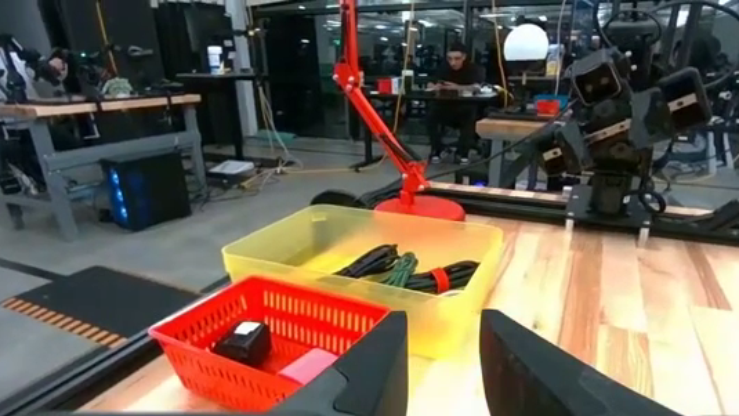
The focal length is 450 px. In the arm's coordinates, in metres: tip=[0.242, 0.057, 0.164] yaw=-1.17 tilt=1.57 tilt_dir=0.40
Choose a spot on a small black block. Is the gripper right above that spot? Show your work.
Small black block: pixel (243, 340)
Spot straight below the gripper: below the picture
Offset right in the picture: about -0.139 m
Offset up in the picture: about 0.216 m
Picture right, in the arm's axes = (cos(yaw), sin(yaw)) = (cos(-1.17), sin(-1.17)) = (0.390, -0.921)
Picture up, in the arm's axes = (-sin(yaw), cos(yaw)) = (0.921, 0.390)
Move = offset right * picture right + offset up * picture up = -0.139 * (0.390, -0.921) + 0.216 * (0.921, 0.390) = (0.145, 0.212) m
Goal = tip + move = (0.242, 0.057) + (0.145, 0.212) = (0.387, 0.269) m
Distance to move = sqrt(0.145^2 + 0.212^2) = 0.257 m
Lined up (within 0.02 m)? 0.257 >= 0.02, so no
